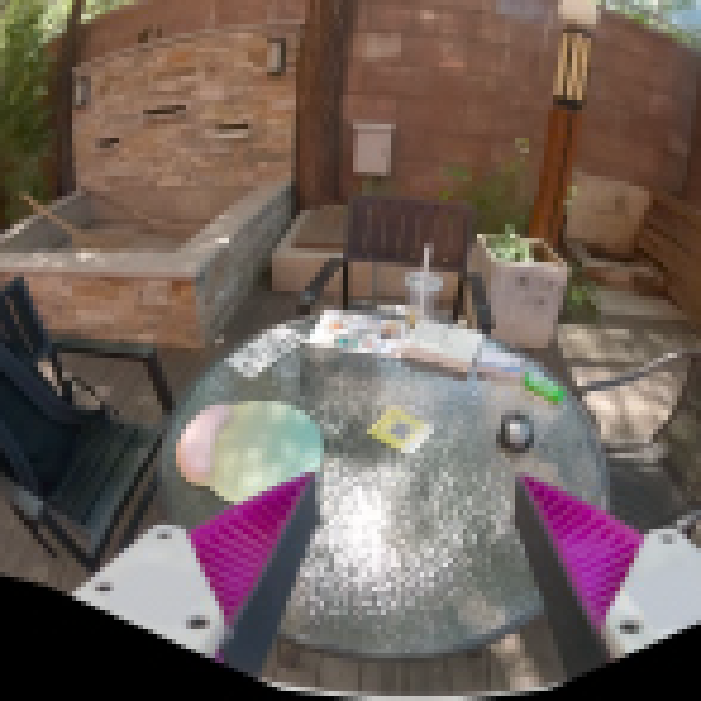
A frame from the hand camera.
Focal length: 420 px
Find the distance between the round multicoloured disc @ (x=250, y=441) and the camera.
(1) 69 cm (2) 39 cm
(1) 69 cm
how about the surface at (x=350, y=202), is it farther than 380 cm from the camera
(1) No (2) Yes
(1) No
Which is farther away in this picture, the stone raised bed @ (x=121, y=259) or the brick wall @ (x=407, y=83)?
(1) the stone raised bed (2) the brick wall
(2) the brick wall
